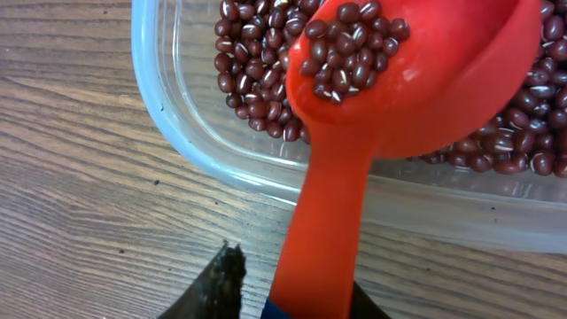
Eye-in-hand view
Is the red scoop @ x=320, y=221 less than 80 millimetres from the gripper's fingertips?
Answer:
Yes
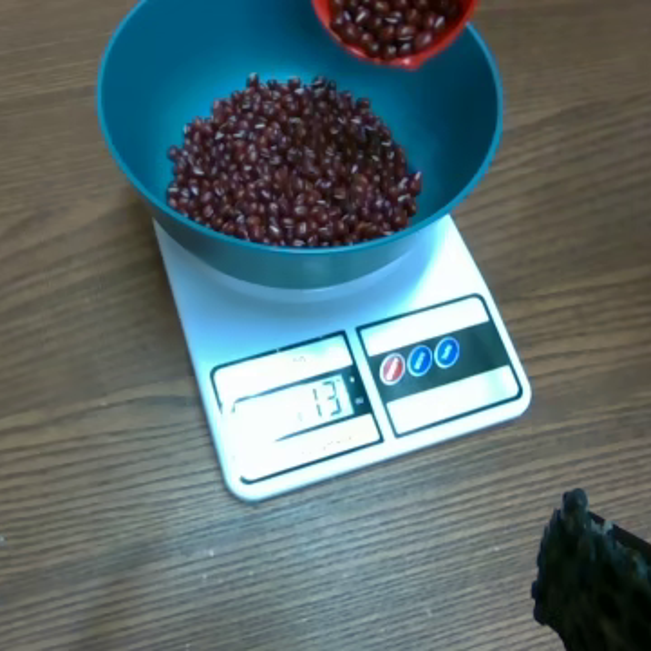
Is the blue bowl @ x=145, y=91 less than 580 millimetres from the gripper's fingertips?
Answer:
Yes
